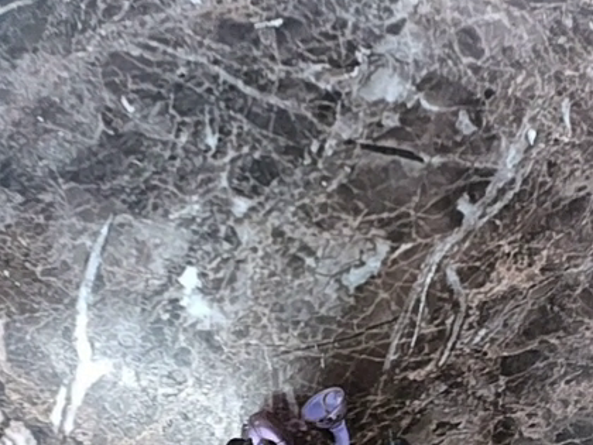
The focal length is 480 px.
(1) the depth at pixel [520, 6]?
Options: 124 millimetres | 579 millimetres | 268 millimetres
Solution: 124 millimetres
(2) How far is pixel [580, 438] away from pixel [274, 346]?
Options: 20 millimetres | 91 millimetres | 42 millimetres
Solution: 91 millimetres
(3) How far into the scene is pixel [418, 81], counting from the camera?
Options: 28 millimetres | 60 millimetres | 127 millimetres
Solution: 127 millimetres
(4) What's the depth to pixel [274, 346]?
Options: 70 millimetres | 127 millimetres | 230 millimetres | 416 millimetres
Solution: 127 millimetres
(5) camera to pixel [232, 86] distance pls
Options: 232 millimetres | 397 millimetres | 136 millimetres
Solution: 136 millimetres
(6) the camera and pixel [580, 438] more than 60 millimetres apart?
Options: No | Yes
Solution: Yes
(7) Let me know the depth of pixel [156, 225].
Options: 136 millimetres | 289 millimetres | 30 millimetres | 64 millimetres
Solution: 136 millimetres
